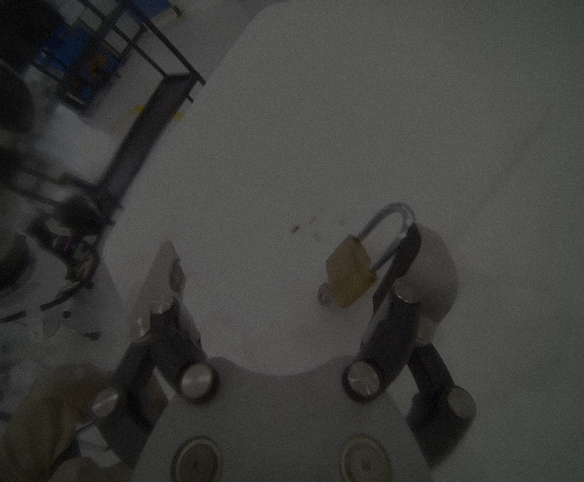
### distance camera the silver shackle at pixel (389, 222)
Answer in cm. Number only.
17.5

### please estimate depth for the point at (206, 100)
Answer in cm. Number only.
40.3

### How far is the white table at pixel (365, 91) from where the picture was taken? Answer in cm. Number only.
23.3

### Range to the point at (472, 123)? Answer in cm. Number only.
17.2

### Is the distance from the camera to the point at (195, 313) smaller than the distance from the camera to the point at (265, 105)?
Yep.

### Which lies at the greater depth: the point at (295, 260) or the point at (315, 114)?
point at (315, 114)

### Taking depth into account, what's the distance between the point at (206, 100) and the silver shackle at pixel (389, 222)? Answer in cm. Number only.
40.5

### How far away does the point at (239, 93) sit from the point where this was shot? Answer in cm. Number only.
35.2

